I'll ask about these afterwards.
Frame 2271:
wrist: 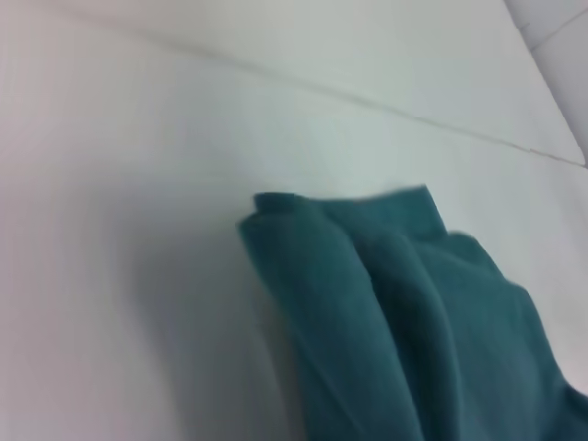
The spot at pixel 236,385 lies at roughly 9.5 in from the camera.
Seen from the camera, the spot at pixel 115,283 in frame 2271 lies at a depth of 9.0 in.
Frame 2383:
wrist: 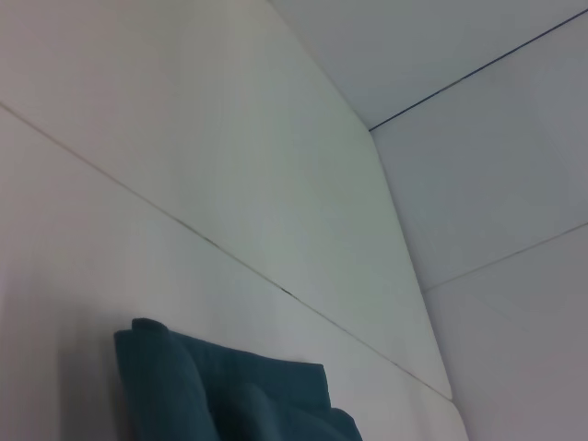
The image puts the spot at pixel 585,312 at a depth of 31.3 in.
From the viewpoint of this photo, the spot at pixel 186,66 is 21.0 in away.
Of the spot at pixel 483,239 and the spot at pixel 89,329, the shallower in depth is the spot at pixel 89,329.
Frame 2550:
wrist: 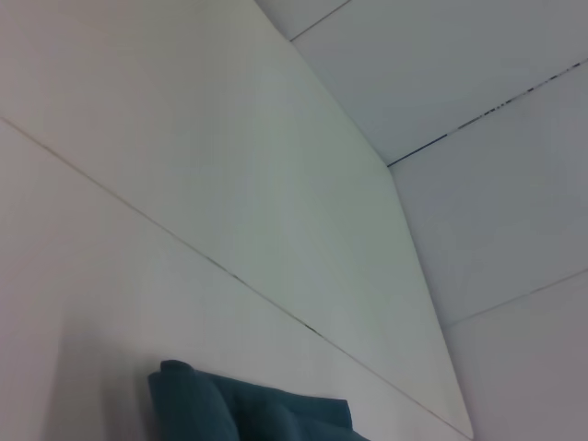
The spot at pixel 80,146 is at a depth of 13.9 in.
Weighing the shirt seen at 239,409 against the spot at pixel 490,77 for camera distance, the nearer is the shirt seen at 239,409.
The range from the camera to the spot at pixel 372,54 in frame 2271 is 18.9 in.
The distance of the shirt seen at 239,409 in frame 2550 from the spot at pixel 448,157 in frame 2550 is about 33.6 in.
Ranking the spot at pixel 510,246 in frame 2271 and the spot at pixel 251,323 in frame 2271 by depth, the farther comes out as the spot at pixel 510,246 in frame 2271.
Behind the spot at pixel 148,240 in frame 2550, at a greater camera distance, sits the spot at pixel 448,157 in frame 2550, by 28.6 in.
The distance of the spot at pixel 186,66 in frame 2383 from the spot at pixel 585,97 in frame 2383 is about 27.0 in.
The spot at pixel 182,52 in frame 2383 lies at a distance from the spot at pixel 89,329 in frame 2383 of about 13.1 in.
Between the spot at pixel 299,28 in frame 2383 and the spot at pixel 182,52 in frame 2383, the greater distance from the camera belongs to the spot at pixel 299,28 in frame 2383.
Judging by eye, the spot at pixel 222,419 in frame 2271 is 9.1 in from the camera.
